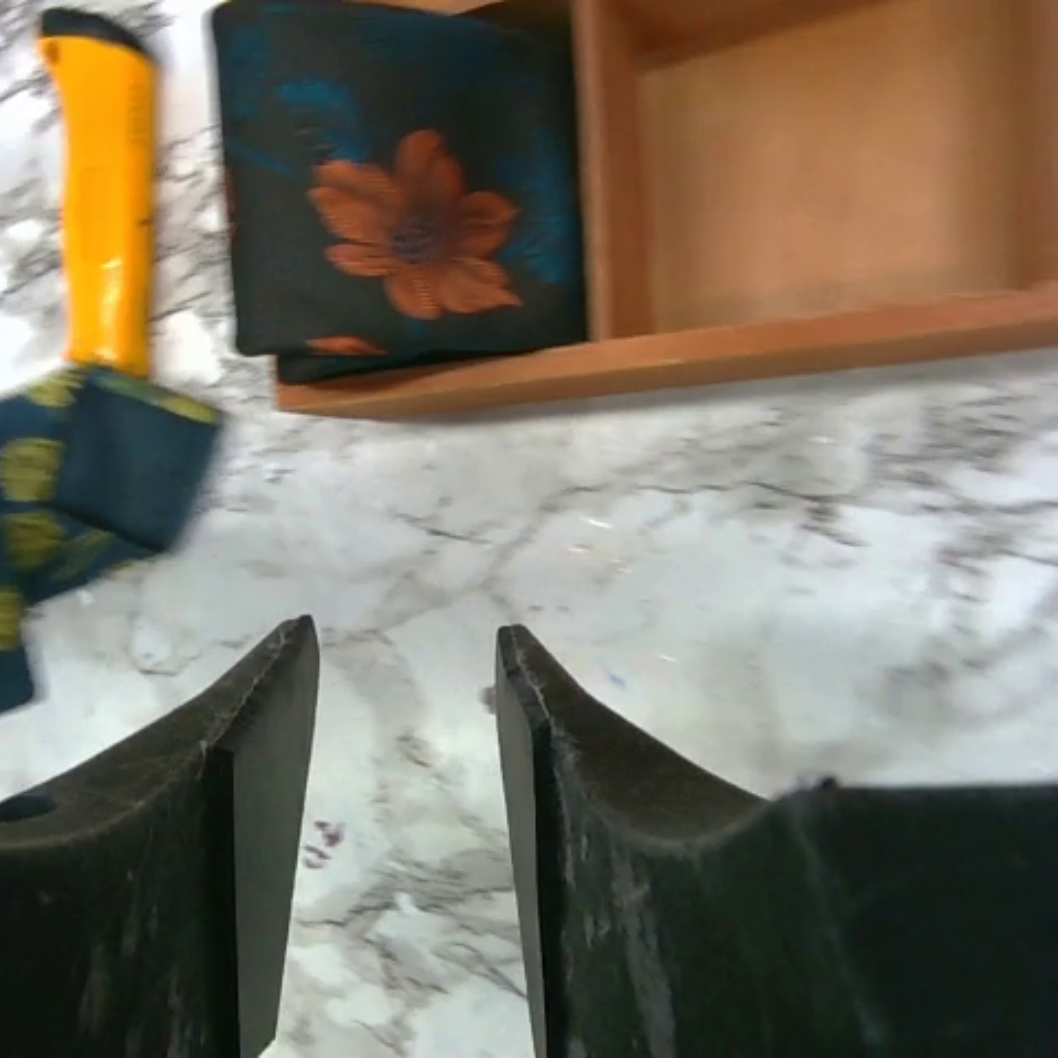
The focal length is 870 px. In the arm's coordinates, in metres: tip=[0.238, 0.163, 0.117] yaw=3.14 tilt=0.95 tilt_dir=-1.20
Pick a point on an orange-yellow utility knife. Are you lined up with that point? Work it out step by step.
Orange-yellow utility knife: at (100, 65)
Going straight down, the gripper lands at: (590, 598)
Error right in the image ≈ -0.156 m
Error up in the image ≈ 0.178 m
Image right, in the arm's axes = (cos(yaw), sin(yaw)) = (cos(3.14), sin(3.14)) = (-1.000, 0.002)
Image up, in the arm's axes = (-sin(yaw), cos(yaw)) = (-0.002, -1.000)
Move = error right × image right + error up × image up = -0.156 × (-1.000, 0.002) + 0.178 × (-0.002, -1.000) = (0.156, -0.178) m
Goal = tip + move = (0.238, 0.163) + (0.156, -0.178) = (0.394, -0.015) m
Length of the move = √(0.156² + (-0.178)²) = 0.237 m
Lined up (within 0.02 m)? 0.237 ≥ 0.02, so no
